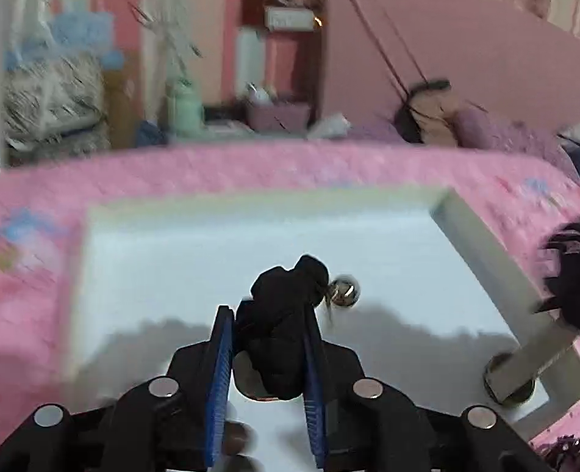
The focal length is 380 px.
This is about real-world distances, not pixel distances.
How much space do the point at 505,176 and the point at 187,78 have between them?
0.91m

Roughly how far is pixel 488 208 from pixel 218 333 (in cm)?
36.9

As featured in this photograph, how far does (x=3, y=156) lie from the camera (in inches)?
18.45

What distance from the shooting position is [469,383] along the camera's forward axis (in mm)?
221

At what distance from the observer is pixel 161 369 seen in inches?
8.03

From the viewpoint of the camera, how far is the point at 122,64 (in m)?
0.76

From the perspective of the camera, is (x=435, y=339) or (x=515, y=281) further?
(x=515, y=281)

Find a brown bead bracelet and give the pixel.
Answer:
(230, 471)

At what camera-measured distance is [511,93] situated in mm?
1247

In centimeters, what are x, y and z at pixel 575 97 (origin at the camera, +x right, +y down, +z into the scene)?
(144.4, -66.8, 138.5)

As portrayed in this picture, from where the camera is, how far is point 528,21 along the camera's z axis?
1139 millimetres

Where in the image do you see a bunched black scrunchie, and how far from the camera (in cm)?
(285, 324), 11.3 cm

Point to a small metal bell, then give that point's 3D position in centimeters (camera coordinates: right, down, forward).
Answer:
[344, 291], at (3.9, 3.9, 26.4)

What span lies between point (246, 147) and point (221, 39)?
776 millimetres

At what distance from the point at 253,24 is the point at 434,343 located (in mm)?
1039

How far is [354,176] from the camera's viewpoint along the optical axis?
1.252 feet

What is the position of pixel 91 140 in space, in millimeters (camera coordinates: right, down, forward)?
(-397, -192, 667)

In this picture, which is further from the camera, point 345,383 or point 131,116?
point 131,116

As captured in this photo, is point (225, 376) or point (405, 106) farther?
point (405, 106)

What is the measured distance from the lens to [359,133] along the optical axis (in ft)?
3.42

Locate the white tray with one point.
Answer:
[477,238]
